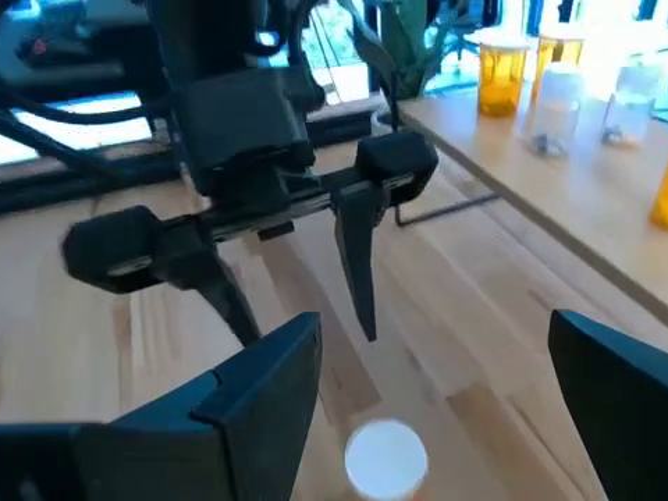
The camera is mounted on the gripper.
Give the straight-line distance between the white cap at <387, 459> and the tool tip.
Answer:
17.1 centimeters
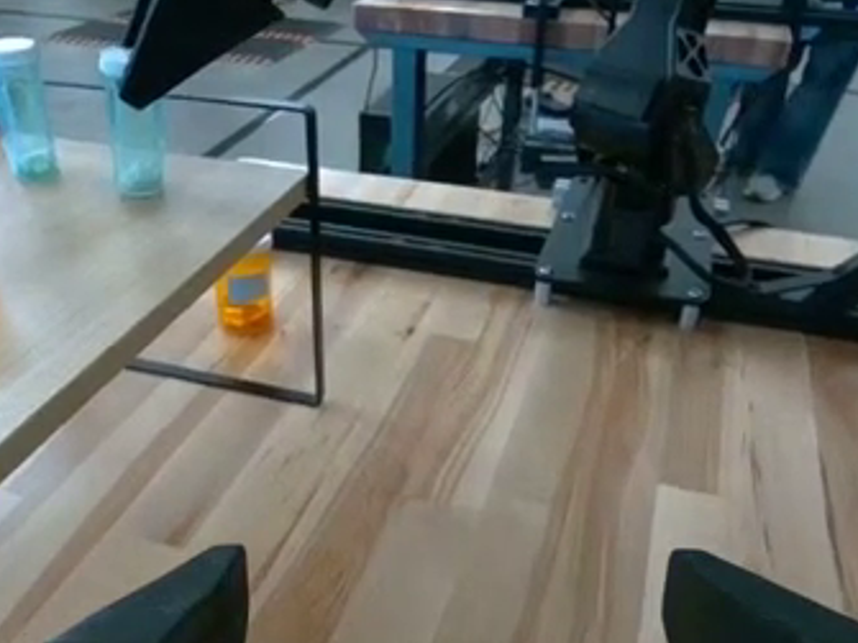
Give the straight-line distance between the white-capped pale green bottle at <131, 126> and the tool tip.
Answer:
35.0 centimeters
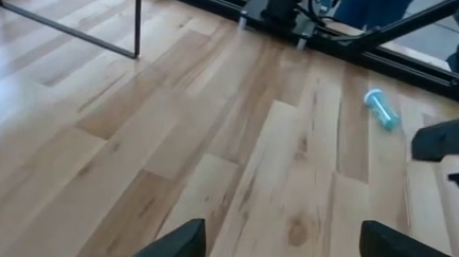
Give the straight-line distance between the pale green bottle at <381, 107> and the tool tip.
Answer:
42.5 centimeters
